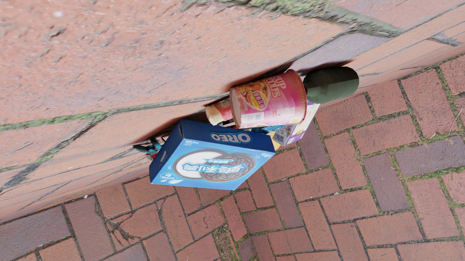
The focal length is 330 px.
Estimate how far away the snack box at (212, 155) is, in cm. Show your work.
Edge pixels: (161, 147), (273, 155)
Real span across the line of sight ≈ 26.4 cm
Span in pixels = √((273 − 161)² + (155 − 147)²) = 112 px
Depth = focal length × real span ÷ span in pixels = 330 × 26.4 ÷ 112 = 77.8 cm
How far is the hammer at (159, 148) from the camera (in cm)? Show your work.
Edge pixels: (148, 153), (249, 129)
Real span across the line of sight ≈ 30.1 cm
Span in pixels = √((249 − 148)² + (153 − 129)²) = 104 px
Depth = focal length × real span ÷ span in pixels = 330 × 30.1 ÷ 104 = 95.5 cm
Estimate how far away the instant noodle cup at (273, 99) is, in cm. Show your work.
Edge pixels: (229, 99), (306, 99)
Real span across the line of sight ≈ 13.0 cm
Span in pixels = 306 − 229 = 77 px
Depth = focal length × real span ÷ span in pixels = 330 × 13.0 ÷ 77 = 55.7 cm
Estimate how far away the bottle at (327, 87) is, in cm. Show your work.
Edge pixels: (305, 91), (358, 77)
Real span across the line of sight ≈ 11.6 cm
Span in pixels = √((358 − 305)² + (91 − 77)²) = 55 px
Depth = focal length × real span ÷ span in pixels = 330 × 11.6 ÷ 55 = 69.6 cm
